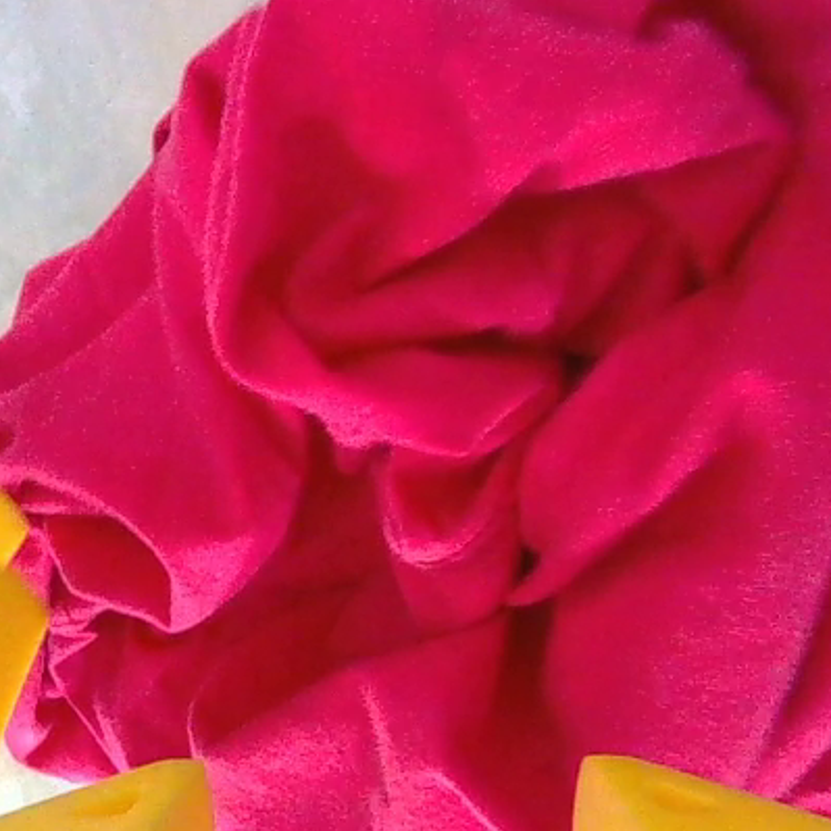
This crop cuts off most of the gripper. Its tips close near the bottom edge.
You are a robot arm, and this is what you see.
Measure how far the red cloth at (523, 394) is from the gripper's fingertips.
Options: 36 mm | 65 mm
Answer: 65 mm
